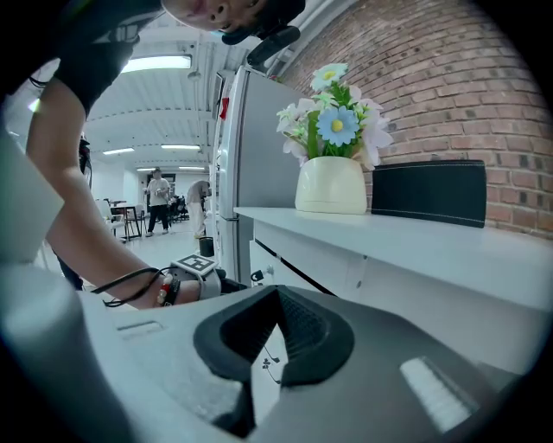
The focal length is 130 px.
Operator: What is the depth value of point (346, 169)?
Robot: roughly 0.147 m
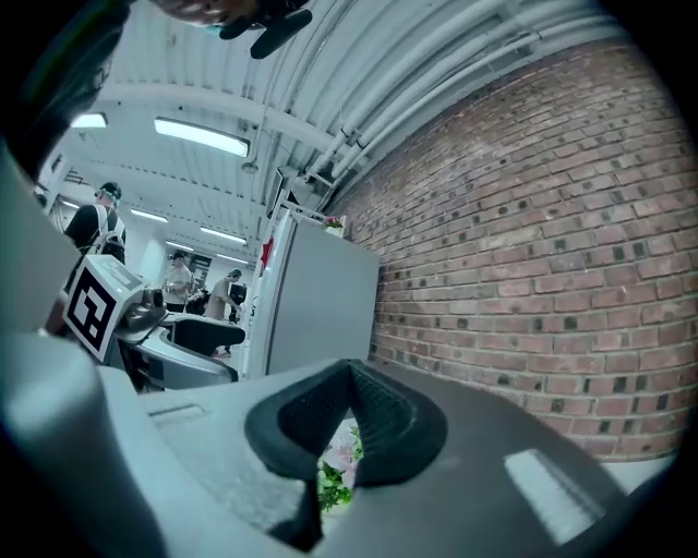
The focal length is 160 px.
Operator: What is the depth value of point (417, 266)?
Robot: roughly 0.775 m
